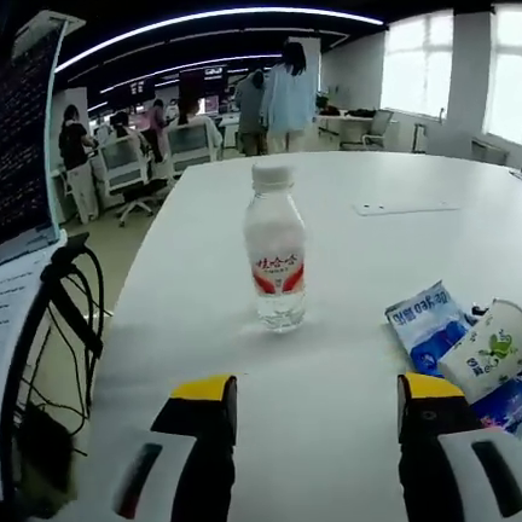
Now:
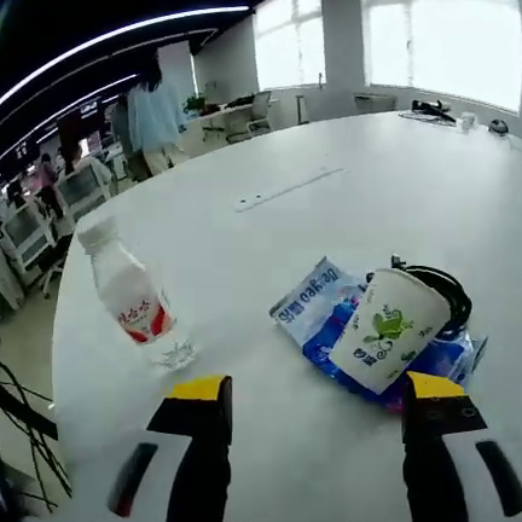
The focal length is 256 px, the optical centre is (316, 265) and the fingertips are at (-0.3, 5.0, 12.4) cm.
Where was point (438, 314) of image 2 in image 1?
out of view
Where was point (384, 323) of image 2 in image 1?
[497, 343]
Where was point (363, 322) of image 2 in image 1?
[480, 337]
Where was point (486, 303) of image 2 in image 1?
out of view
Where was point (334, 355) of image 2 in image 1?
[447, 360]
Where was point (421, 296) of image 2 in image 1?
out of view
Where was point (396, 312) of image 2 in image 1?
[508, 337]
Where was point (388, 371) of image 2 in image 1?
[485, 386]
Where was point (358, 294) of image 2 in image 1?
[462, 320]
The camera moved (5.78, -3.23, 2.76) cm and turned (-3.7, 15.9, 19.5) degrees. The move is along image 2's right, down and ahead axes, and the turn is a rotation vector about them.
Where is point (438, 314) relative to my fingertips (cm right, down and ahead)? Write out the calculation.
In image 1: out of view, so can't triangulate
Depth by eye ≈ 16.4 cm
Right of the camera ≈ 8.6 cm
Down from the camera ≈ 3.5 cm
Offset = (right, down, depth) − fingertips = (8.6, 3.5, 16.4) − (-0.3, 5.0, 12.4) = (8.9, -1.5, 4.0) cm
Between the fingers? no
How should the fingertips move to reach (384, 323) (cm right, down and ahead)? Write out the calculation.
In image 1: (497, 343)
Lens distortion: large, but it mostly cancels out here
Without the rotation = (497, 343) rotated by (3.7, -15.9, -19.5) degrees = (416, 272)
Shift in y = 272 − 323 = -51 px
Pixels from centre = 272 − 265 = 7 px
Depth = (focal length × move down − pixels from centre × move ahead) ÷ shift = (256 × (-3.23) − 7 × 2.76) ÷ (-51) = (-826.88 − 19.32) ÷ (-51) = -846.2 ÷ (-51) = 16.6 cm
Right of the camera ≈ 4.6 cm
Down from the camera ≈ 4.0 cm
Offset = (right, down, depth) − fingertips = (4.6, 4.0, 16.6) − (-0.3, 5.0, 12.4) = (4.9, -1.0, 4.2) cm
Between the fingers? no
